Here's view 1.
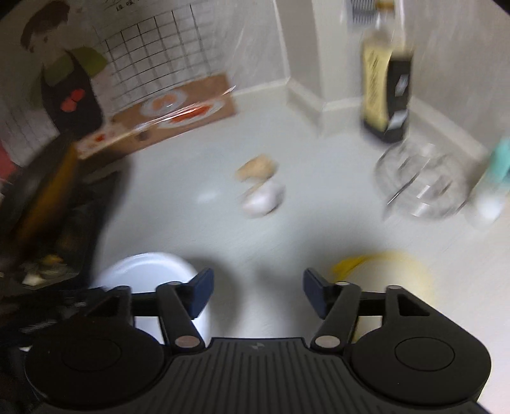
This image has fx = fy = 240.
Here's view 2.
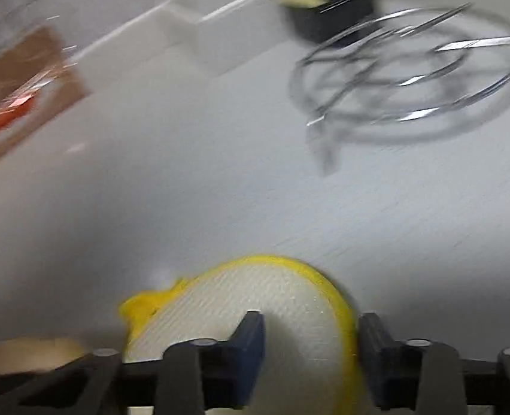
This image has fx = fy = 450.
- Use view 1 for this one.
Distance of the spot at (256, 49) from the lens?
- About 44.7 cm
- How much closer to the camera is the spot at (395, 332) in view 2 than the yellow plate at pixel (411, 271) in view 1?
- 6.9 cm
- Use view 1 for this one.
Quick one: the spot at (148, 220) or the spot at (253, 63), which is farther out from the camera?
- The spot at (253, 63)
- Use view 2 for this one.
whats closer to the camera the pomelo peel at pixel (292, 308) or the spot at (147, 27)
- The pomelo peel at pixel (292, 308)
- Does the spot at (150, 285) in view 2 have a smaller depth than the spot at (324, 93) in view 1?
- Yes
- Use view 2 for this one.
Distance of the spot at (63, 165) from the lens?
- About 43.2 cm
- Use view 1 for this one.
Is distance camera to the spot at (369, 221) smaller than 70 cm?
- Yes
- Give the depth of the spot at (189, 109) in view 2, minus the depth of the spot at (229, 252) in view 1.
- 8.3 cm
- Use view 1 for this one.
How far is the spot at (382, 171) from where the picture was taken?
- About 34.8 cm
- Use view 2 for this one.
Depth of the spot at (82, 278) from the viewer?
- About 27.9 cm
